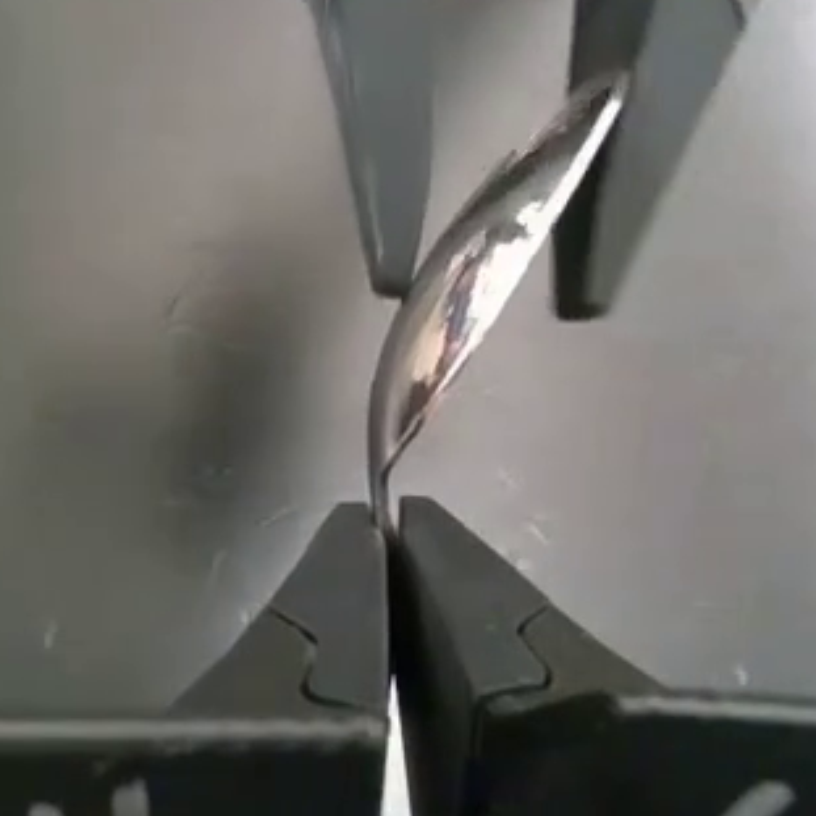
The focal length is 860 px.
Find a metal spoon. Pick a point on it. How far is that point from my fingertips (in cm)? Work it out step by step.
Where the fingertips would meet: at (370, 539), depth ≈ 10.9 cm
Metal spoon: at (489, 245), depth ≈ 10.4 cm
Ahead = object depth - fingertip depth = 10.4 - 10.9 = -0.5 cm
Right of the fingertips ≈ 1.4 cm
Down from the fingertips ≈ -3.7 cm
Total distance = √(ahead² + right² + down²) = √((-0.5)² + 1.4² + (-3.7)²) = 4.0 cm
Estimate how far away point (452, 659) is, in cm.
7.0
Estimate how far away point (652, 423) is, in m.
0.254
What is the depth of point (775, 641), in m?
0.233
